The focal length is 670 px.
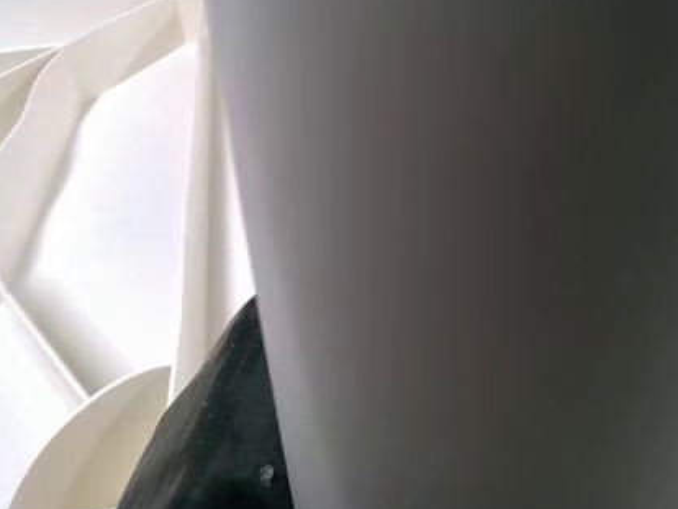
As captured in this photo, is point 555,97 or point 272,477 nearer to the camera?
point 555,97

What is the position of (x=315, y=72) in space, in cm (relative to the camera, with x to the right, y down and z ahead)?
(-0.2, -1.3, 4.8)

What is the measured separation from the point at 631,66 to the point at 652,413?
3.0 centimetres

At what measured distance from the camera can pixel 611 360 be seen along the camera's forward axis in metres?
0.051

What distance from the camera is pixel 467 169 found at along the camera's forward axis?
4.5cm

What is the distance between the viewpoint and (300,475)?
62 millimetres

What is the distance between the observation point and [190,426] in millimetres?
66

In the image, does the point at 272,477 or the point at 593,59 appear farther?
the point at 272,477

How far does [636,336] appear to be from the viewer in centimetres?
5.0

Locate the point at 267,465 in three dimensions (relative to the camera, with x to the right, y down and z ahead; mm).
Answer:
(-6, 19, 62)

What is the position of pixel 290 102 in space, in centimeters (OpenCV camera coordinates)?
(-0.4, -1.2, 5.1)

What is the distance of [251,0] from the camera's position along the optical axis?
5.0cm

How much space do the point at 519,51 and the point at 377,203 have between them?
0.60 inches

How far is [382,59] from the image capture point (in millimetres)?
44

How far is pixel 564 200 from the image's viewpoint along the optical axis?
4.5 centimetres

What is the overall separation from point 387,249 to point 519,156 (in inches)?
0.49

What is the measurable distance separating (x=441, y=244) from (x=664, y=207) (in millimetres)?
16

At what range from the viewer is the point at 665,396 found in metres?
0.053
